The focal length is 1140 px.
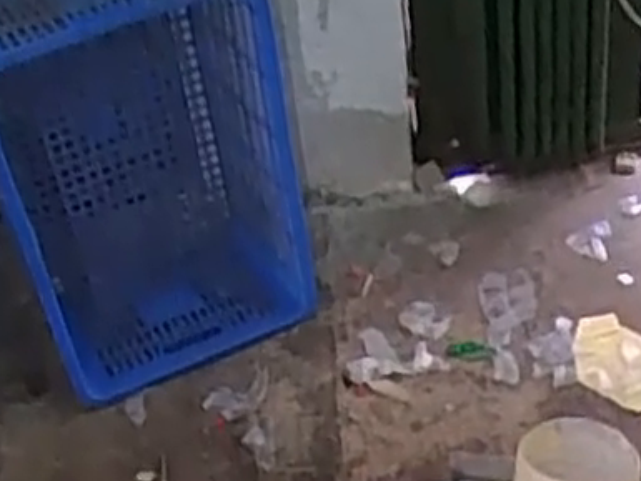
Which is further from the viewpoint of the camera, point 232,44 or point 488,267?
point 488,267

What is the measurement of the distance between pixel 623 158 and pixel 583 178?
0.11 m

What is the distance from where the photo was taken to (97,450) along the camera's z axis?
173.3 cm

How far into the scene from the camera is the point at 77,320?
6.052 feet

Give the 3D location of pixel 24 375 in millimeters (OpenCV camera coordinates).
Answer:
(-493, 224, 1866)

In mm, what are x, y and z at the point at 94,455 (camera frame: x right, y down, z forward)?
(-349, 330, 1723)

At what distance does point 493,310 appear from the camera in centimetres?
189.9

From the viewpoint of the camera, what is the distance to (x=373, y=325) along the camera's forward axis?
1.89 meters

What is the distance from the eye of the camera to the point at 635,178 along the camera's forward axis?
2.19 meters

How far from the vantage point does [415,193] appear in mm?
2223

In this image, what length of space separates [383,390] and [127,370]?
1.377 ft

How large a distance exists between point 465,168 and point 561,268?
1.199 feet

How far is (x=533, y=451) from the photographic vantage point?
100.0 centimetres

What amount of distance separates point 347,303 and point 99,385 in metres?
0.44

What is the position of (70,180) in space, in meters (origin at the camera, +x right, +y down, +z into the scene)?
(-0.422, -0.100, 1.927)

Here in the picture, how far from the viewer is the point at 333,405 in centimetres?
174.1

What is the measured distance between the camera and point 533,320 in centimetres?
186.6

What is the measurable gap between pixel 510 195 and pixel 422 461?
0.76m

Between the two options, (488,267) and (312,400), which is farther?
(488,267)

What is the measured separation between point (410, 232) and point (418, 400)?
0.46m
